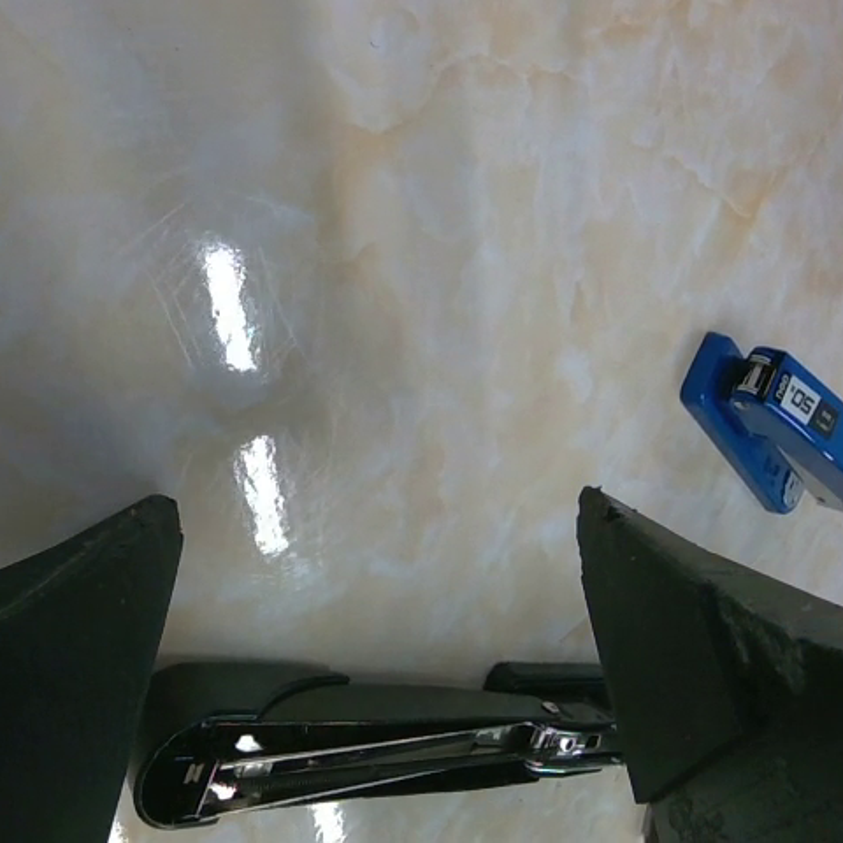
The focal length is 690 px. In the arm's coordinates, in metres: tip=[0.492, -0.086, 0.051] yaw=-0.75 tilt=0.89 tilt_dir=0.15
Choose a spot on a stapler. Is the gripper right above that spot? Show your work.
Stapler: at (778, 425)
Where the gripper would land: (300, 477)
Gap right in the picture: about 0.202 m
Gap up in the picture: about -0.010 m (measured parallel to the ground, though from here the point appears above the landing spot)
Picture right, in the arm's axes = (cos(yaw), sin(yaw)) = (cos(-0.75), sin(-0.75)) = (0.732, -0.682)
Picture up, in the arm's axes = (-sin(yaw), cos(yaw)) = (0.682, 0.732)
Move = gap right * picture right + gap up * picture up = 0.202 * (0.732, -0.682) + (-0.010) * (0.682, 0.732) = (0.141, -0.145) m
Target = tip + move = (0.492, -0.086) + (0.141, -0.145) = (0.633, -0.231) m
Length of the move = sqrt(0.141^2 + (-0.145)^2) = 0.202 m
Lined up (within 0.02 m)? 0.202 >= 0.02, so no
